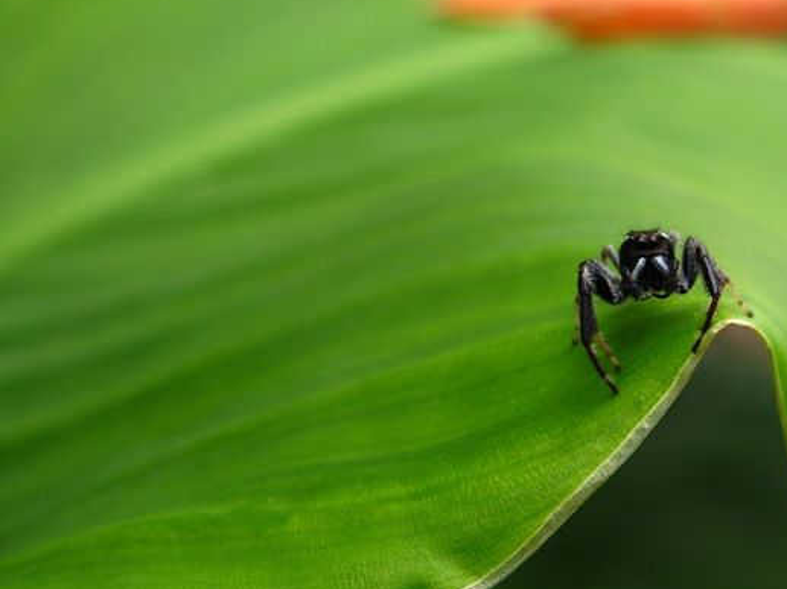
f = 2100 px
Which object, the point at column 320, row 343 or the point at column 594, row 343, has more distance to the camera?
The point at column 320, row 343
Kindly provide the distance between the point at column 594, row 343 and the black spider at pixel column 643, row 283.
Approximately 7 mm
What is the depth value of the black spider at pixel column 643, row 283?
Approximately 144 mm
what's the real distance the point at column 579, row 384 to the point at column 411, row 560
Approximately 16 mm
